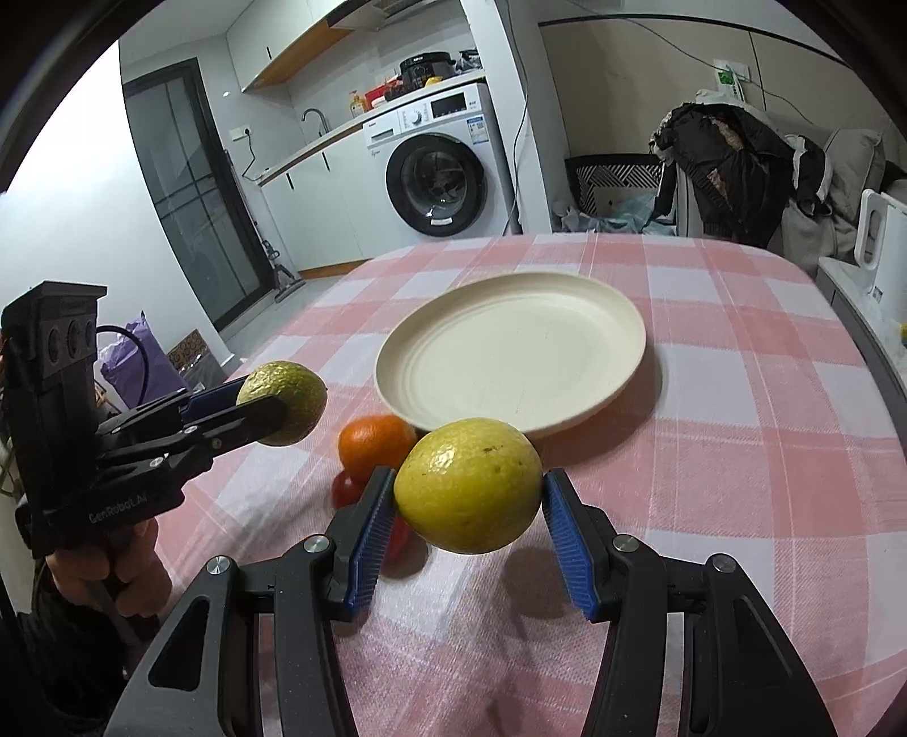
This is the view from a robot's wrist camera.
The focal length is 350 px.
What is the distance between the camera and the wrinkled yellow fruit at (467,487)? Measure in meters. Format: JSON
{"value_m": 0.098}
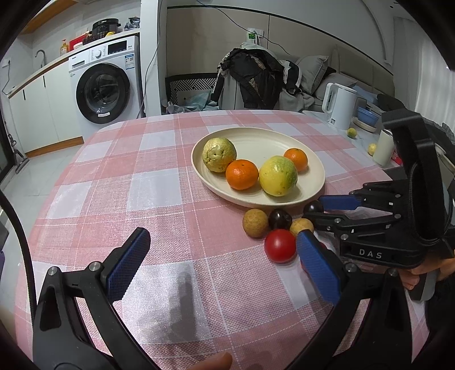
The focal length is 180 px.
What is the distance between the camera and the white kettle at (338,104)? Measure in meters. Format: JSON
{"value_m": 0.809}
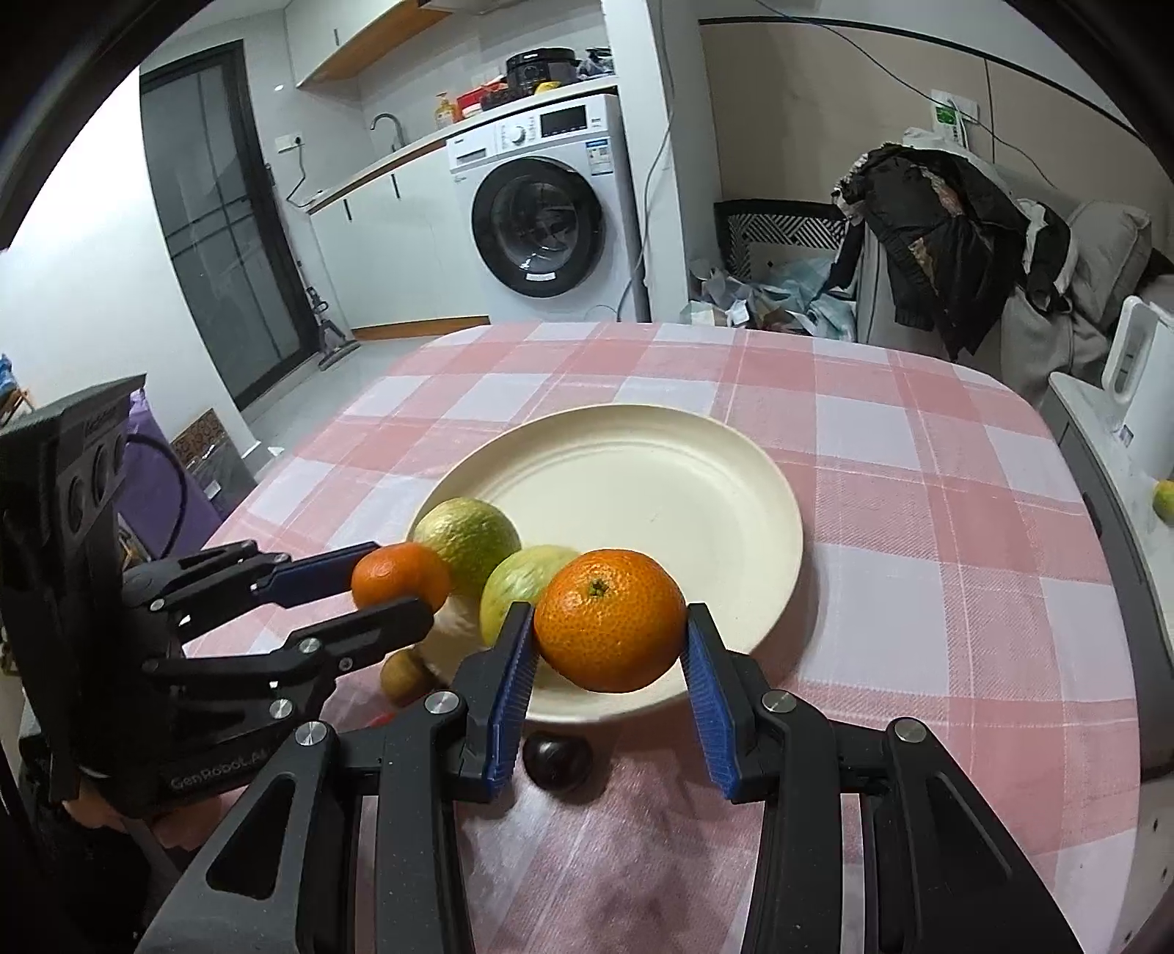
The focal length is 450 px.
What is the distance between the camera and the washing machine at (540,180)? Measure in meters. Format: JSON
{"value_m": 1.092}
